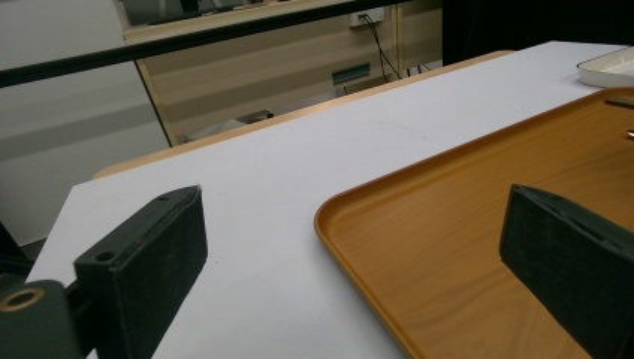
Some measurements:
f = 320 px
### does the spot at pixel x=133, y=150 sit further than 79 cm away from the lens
yes

